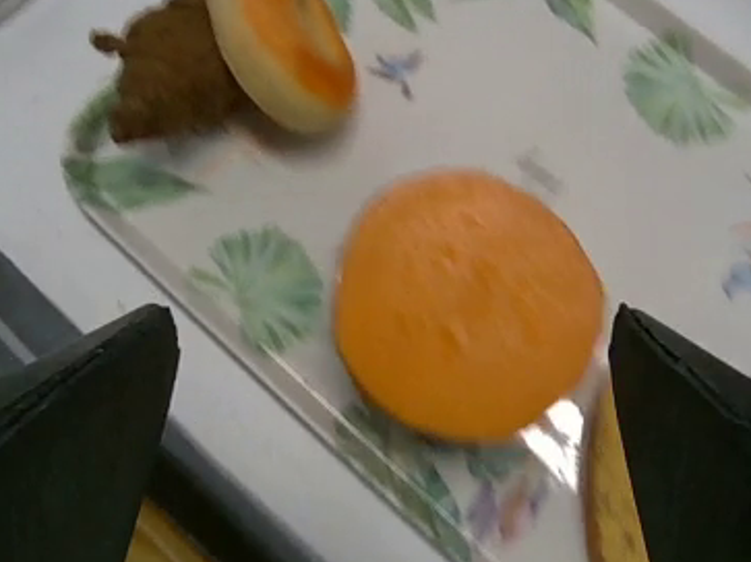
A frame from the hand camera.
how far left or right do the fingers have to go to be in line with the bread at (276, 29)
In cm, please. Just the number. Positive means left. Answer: +6.7
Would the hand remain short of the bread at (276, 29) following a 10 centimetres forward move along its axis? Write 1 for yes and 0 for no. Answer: 1
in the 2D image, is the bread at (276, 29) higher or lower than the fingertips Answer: higher
